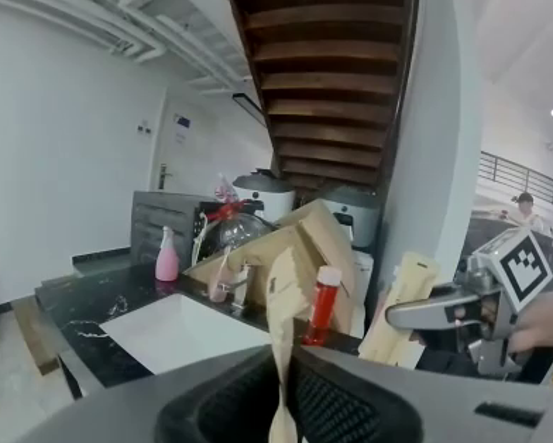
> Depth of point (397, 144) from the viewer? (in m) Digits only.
2.322
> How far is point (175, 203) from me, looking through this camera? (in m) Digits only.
0.983
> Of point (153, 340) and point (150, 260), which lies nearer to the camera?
point (153, 340)
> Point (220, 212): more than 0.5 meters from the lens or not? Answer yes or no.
yes
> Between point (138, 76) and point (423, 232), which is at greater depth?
point (138, 76)
